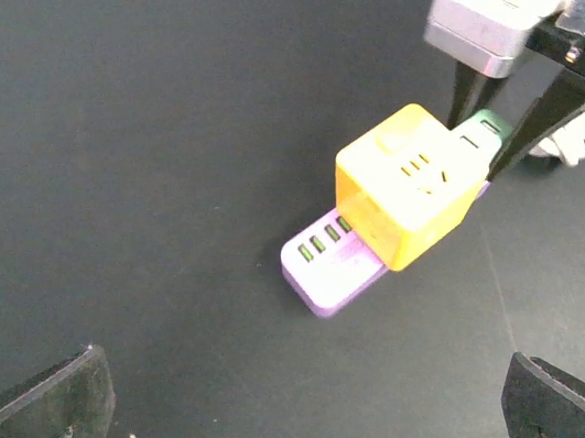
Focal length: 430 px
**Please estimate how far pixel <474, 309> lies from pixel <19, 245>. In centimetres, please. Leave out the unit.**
32.0

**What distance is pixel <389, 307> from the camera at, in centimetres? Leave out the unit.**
28.3

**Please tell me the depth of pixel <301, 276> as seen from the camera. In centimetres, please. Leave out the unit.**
25.3

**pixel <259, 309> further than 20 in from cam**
No

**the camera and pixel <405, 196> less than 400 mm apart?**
Yes

